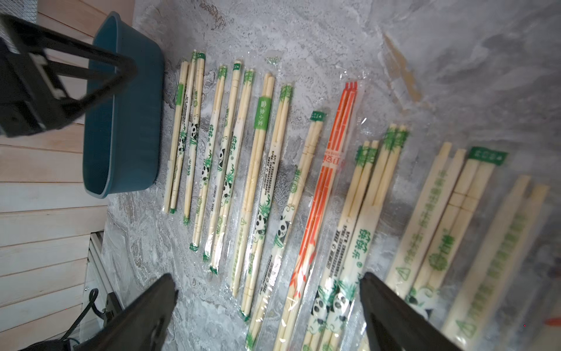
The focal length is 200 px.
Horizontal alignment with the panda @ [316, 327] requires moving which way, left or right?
Right
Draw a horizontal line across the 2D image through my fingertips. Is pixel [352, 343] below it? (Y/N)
Y
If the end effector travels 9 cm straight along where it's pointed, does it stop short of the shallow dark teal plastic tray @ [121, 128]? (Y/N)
Y
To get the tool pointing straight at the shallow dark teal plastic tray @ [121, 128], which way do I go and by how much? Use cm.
19.7 cm to the left, then 2.2 cm up
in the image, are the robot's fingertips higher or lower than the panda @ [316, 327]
Higher
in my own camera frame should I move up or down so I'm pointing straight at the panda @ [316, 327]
Down
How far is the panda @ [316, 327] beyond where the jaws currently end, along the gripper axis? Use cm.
1.9 cm
